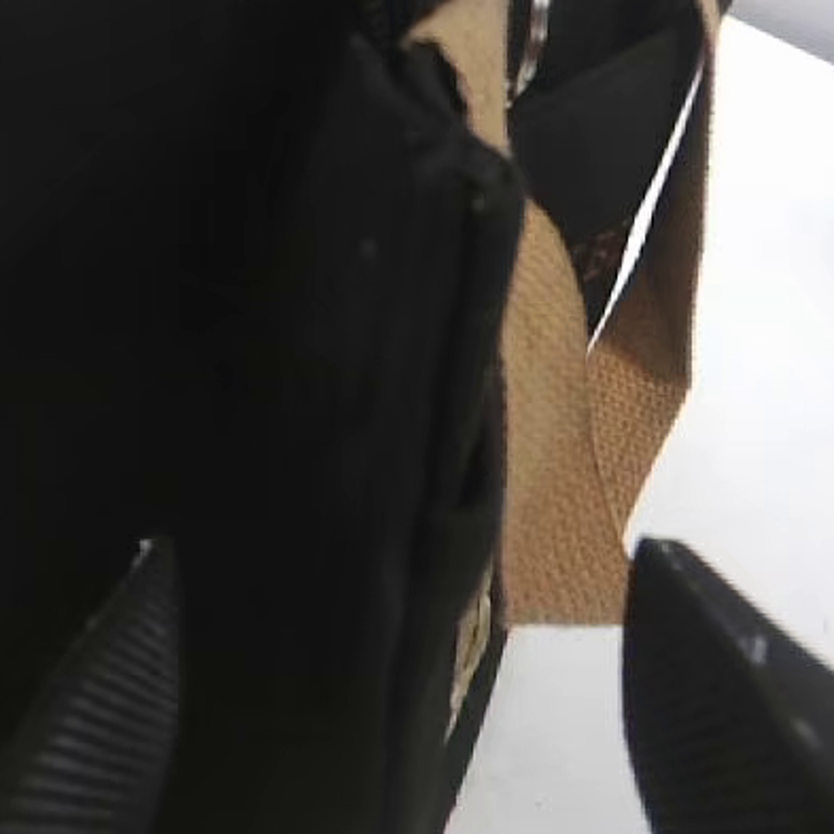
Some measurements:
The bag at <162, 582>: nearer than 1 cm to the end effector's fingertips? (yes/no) no
